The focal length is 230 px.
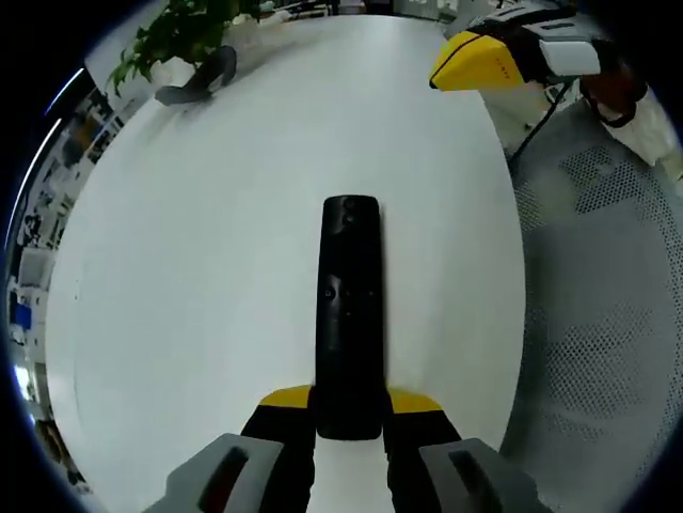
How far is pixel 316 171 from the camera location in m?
0.171

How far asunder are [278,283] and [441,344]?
113 millimetres

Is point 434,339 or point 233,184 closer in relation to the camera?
point 434,339

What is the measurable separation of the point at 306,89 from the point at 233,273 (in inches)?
10.05

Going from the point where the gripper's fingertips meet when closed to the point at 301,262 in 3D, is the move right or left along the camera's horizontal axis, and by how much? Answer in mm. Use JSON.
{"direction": "left", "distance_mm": 32}

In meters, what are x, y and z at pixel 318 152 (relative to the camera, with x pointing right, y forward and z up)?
(-0.031, 0.178, 0.108)

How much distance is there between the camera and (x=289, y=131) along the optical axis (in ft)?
0.626

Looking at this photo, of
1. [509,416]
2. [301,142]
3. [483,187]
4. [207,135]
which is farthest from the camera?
[207,135]

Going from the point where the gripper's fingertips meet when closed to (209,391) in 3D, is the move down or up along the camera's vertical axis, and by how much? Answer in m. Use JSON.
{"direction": "down", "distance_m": 0.035}

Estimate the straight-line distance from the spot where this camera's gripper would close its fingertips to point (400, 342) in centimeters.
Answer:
3.3

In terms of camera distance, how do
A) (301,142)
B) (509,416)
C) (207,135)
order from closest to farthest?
(509,416) < (301,142) < (207,135)

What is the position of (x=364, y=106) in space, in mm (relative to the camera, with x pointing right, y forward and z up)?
(13, 200, 185)

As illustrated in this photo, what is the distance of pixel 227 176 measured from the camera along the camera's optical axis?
17.7 centimetres

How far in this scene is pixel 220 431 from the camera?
114mm

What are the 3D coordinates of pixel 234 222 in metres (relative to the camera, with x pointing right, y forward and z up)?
(-0.096, 0.161, 0.041)

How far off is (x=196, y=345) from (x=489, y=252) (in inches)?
8.99

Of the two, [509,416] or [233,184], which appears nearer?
[509,416]

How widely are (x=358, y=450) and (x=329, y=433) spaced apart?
0.104 ft

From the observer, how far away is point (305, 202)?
0.162 m

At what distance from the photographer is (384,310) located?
137 millimetres

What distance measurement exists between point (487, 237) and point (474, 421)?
133mm

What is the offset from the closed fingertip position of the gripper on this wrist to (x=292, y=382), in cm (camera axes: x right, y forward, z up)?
(-3.5, 0.2, -1.7)

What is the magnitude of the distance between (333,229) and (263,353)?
0.090m

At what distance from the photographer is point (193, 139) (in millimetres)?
209

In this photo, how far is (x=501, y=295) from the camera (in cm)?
13.5

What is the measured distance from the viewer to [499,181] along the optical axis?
16.4 centimetres

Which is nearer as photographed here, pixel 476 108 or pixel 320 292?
pixel 320 292
